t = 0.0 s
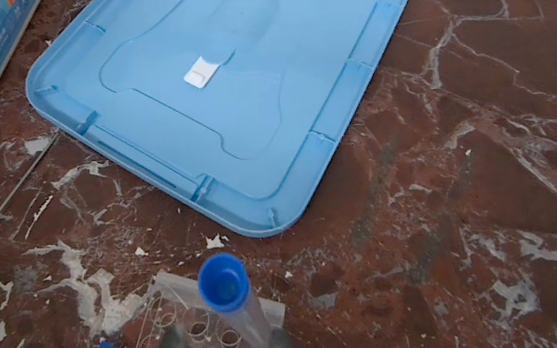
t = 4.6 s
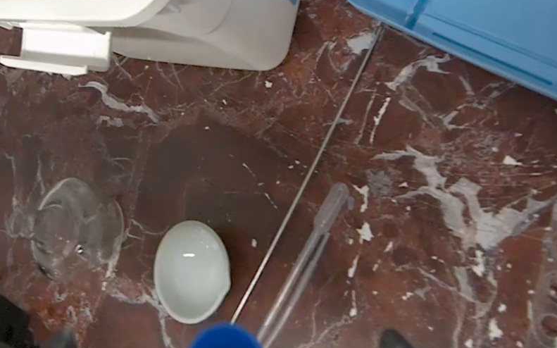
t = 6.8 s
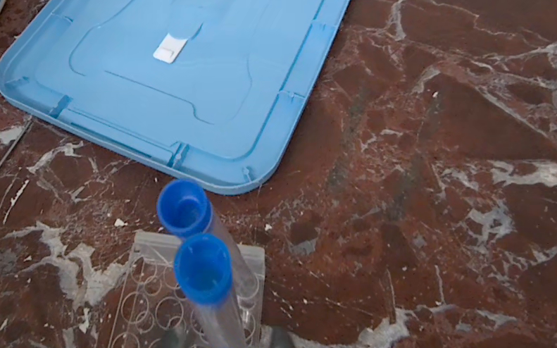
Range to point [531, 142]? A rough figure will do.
35 centimeters.
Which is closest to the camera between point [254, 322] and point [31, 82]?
Point [254, 322].
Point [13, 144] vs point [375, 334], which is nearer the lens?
Point [375, 334].
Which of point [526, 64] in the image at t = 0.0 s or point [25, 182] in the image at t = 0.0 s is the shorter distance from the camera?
Point [25, 182] in the image at t = 0.0 s.
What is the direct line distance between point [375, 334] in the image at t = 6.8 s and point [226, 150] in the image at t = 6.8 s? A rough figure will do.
14 centimeters.
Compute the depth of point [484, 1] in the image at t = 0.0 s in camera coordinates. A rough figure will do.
44 centimeters.
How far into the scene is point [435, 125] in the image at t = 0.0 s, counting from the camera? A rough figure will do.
38 centimeters.
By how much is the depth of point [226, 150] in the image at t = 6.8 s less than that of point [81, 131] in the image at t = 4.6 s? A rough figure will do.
13 centimeters.
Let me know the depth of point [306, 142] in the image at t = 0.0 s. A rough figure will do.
36 centimeters.
